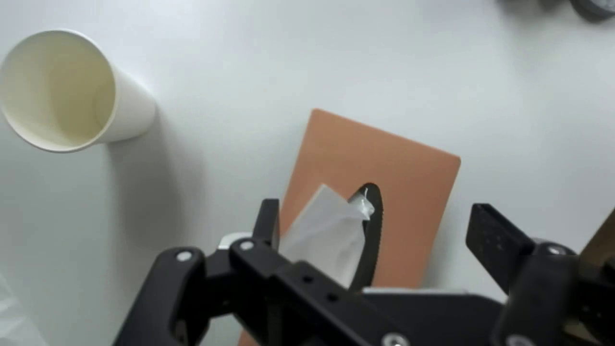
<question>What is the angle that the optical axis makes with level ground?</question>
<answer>86 degrees</answer>
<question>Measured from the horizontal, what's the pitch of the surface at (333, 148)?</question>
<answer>2 degrees</answer>
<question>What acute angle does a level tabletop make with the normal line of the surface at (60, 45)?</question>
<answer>14 degrees</answer>
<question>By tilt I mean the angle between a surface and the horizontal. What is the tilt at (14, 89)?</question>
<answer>72 degrees</answer>
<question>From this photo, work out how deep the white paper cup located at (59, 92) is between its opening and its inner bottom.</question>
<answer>4.0 inches</answer>
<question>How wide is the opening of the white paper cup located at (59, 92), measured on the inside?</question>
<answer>3.1 inches</answer>
